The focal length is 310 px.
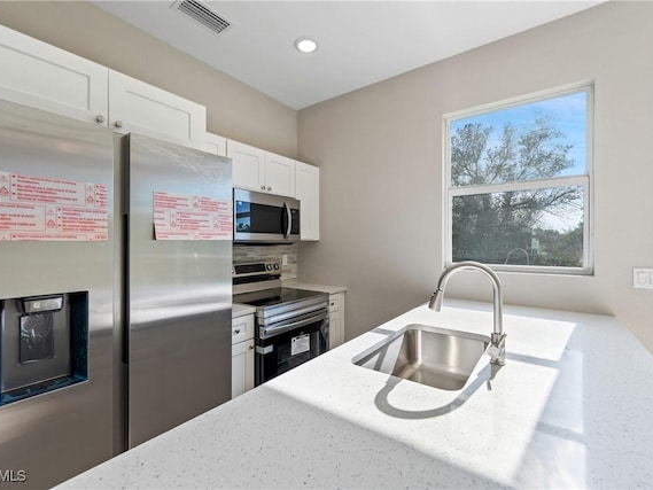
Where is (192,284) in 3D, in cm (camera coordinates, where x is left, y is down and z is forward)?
(69, 20, 156)

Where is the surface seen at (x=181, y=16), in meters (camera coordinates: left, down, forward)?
(0.89, -1.40, 1.86)

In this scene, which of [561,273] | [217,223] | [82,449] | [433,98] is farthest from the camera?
[433,98]

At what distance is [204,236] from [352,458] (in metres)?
1.34

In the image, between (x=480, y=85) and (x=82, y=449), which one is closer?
(x=82, y=449)

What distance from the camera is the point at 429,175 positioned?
243 centimetres

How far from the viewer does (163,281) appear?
144cm

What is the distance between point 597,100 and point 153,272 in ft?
8.52

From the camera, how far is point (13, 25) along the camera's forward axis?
4.85 feet

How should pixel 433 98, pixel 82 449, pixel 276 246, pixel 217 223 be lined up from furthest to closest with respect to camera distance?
pixel 276 246 > pixel 433 98 > pixel 217 223 > pixel 82 449

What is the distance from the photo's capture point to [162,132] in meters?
1.69

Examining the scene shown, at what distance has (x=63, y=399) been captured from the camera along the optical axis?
1126 mm

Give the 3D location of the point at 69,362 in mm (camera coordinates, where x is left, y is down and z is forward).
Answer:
(1022, 464, 1187)

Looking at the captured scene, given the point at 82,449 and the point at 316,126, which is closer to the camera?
the point at 82,449

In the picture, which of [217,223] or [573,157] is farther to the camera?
[573,157]

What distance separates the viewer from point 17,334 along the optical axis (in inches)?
41.2

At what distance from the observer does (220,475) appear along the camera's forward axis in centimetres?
52

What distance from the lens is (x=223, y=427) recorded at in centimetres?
66

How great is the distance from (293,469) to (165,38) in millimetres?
2580

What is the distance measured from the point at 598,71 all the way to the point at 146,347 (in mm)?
2836

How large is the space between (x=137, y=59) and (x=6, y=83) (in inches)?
38.1

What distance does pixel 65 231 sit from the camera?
3.71 feet

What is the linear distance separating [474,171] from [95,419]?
2622 millimetres
